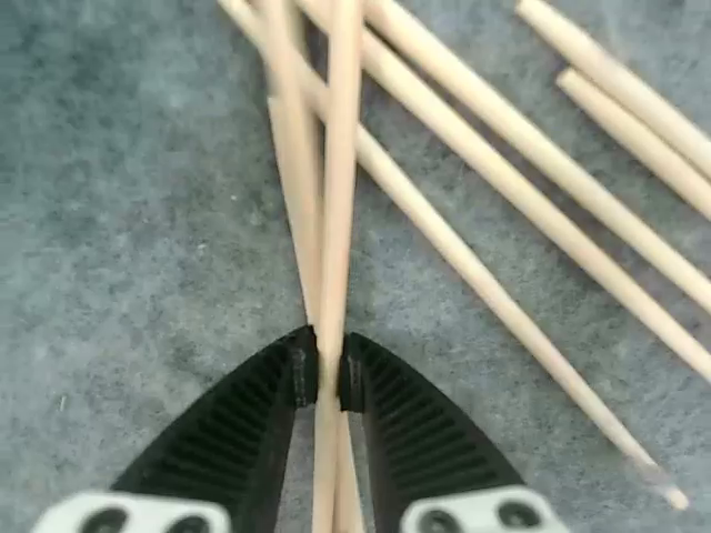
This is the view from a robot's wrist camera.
Now find how far point (53, 298) is from the chopsticks at (500, 176).
13 cm or so.
What's the distance from my viewpoint to the chopsticks at (500, 176)?
It's 14 cm away.
camera-to-point (113, 219) minus camera-to-point (44, 18)?
2 cm.
Give me the depth of point (53, 298).
Looks like 14 cm.
